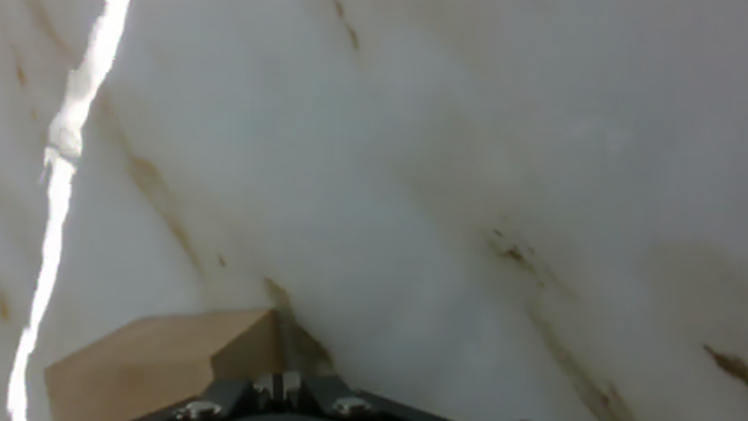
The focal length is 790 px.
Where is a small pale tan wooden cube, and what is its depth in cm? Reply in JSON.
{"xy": [156, 360], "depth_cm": 23.4}
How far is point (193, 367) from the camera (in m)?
0.228
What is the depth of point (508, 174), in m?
0.266
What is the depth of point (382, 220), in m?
0.280
